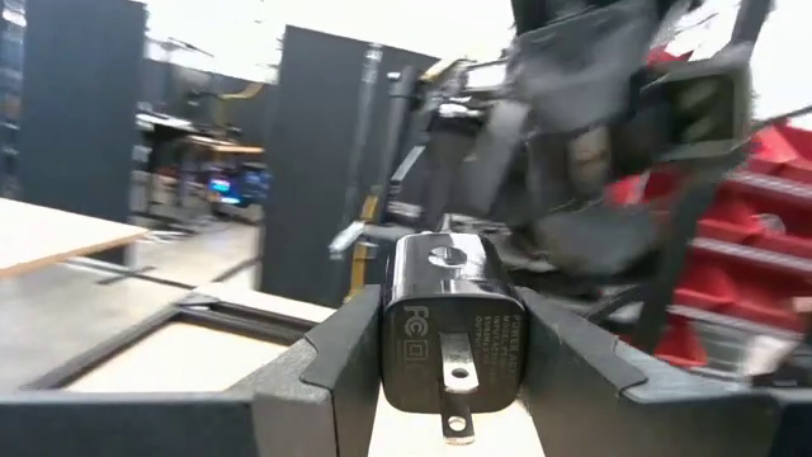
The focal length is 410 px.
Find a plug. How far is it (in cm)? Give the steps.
Pixel: (454, 316)
Edges: (381, 335), (525, 341)
Size in pixels = sqrt((525 - 381)^2 + (341 - 335)^2) = 144 px
Real size: about 3.2 cm
Depth = focal length * real size / size in pixels = 410 * 3.2 / 144 = 9.1 cm
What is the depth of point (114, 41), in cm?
262.8
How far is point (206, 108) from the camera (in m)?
4.036
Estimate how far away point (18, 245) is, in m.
0.959
